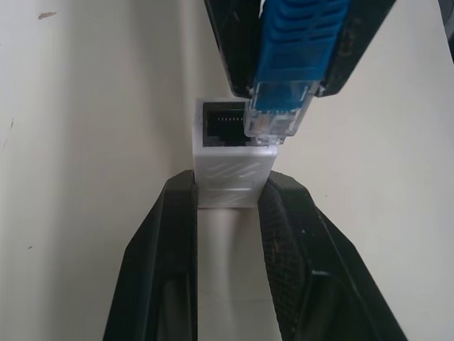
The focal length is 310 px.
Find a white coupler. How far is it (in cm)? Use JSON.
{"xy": [231, 169], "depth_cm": 7.9}
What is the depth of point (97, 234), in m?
0.100
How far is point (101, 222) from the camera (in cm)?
10.1
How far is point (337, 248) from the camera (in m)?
0.062
